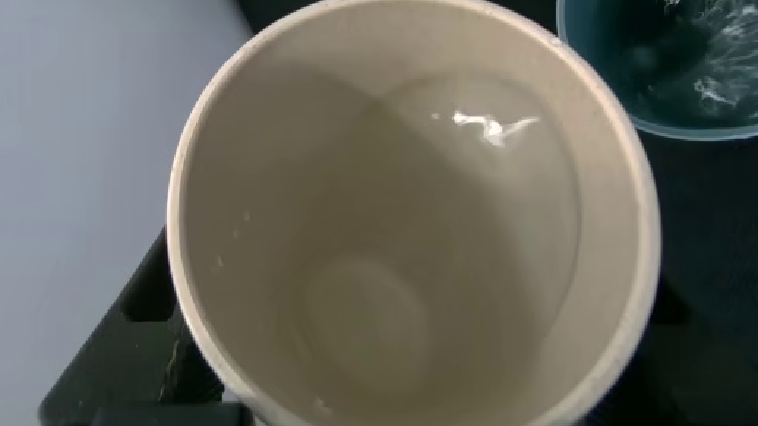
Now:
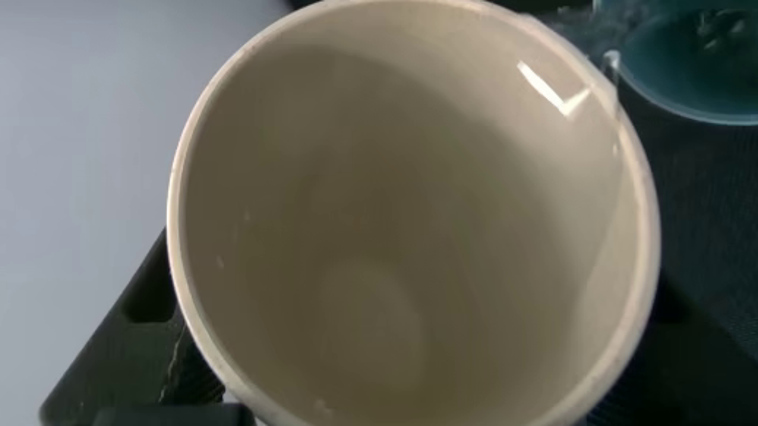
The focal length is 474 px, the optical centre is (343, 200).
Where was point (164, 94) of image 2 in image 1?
[65, 42]
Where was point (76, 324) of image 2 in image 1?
out of view
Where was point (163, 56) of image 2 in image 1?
[70, 0]
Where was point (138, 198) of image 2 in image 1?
[14, 154]
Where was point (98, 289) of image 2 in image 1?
out of view
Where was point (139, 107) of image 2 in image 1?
[32, 51]
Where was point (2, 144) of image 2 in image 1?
out of view
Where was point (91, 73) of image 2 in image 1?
out of view
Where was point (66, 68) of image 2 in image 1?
out of view
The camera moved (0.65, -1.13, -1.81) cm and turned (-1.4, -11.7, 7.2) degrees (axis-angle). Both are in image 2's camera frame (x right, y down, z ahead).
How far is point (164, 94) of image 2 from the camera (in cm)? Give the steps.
In image 1: (65, 42)
Lens distortion: small
With the camera's turn undone = (65, 42) rotated by (1.4, 11.7, -7.2) degrees = (165, 72)
Parallax in y = 72 - 94 = -22 px
Pixels from centre = 72 - 200 = -128 px
Depth = (focal length · move down - pixels from centre · move ahead) / parallax = (474 · (-1.13) - (-128) · (-1.81)) / (-22) = (-535.62 - 231.68) / (-22) = -767.3 / (-22) = 34.9 cm
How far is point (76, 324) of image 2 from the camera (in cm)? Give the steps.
In image 1: out of view, so can't triangulate
Depth ≈ 27.9 cm
